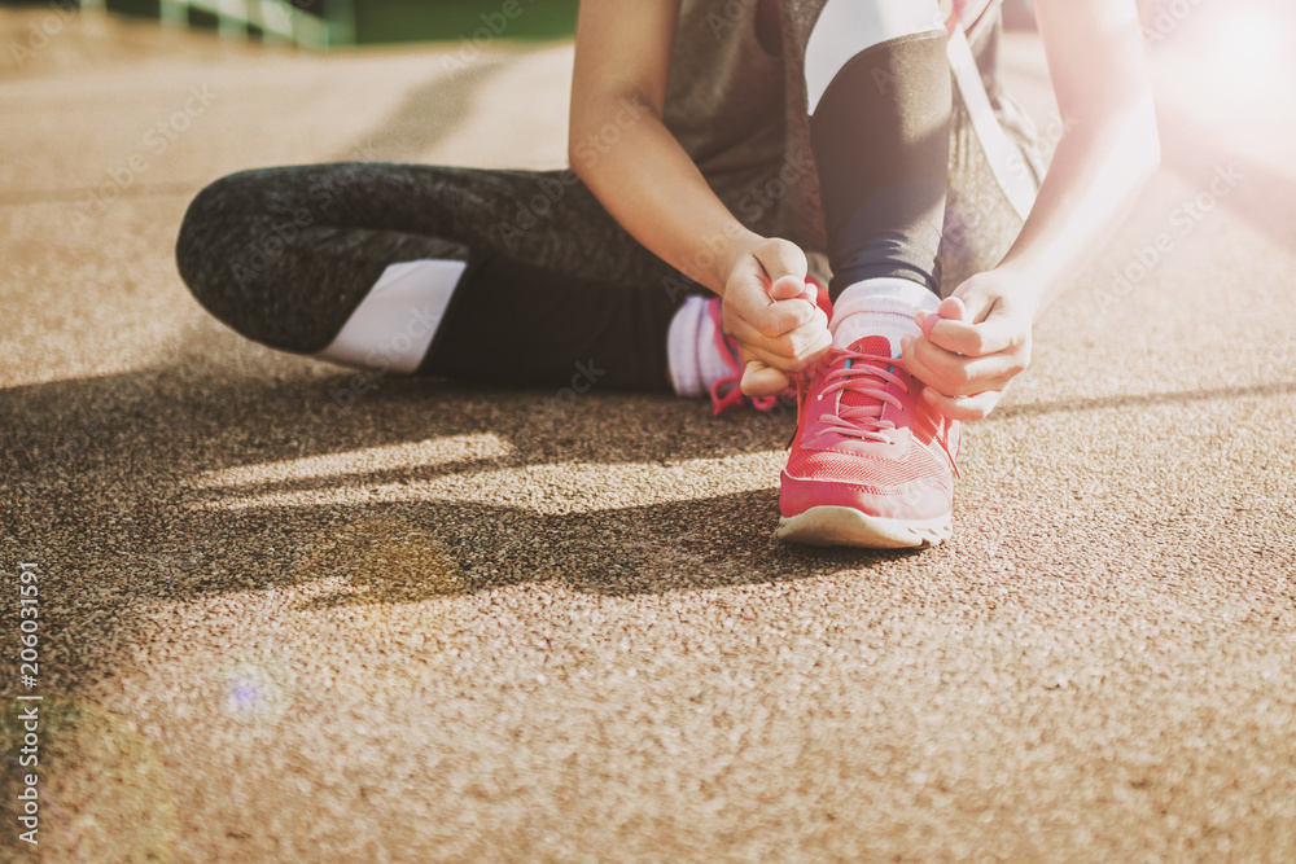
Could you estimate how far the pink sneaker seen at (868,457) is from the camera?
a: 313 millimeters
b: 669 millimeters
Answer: b
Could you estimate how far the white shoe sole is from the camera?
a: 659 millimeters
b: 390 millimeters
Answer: a
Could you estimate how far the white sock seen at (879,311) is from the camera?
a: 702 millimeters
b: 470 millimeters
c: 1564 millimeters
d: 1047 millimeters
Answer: a
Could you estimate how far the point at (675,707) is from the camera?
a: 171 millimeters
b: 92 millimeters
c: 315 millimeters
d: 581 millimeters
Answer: d
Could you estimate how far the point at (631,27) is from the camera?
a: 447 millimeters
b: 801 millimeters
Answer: b
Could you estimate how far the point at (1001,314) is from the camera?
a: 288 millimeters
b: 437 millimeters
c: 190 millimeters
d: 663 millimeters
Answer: d
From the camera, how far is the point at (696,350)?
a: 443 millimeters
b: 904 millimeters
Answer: b
